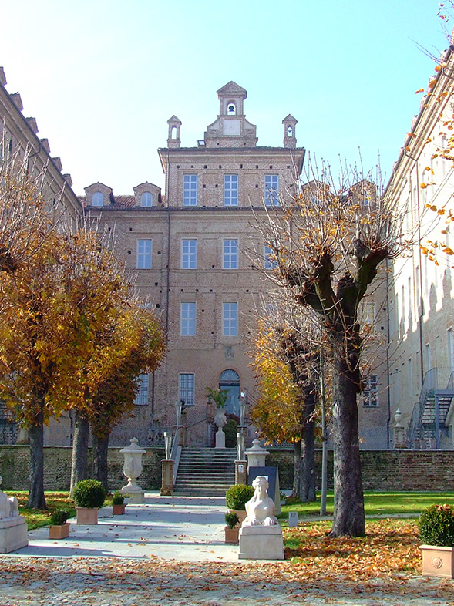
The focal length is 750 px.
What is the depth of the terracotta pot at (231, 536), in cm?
1375.8
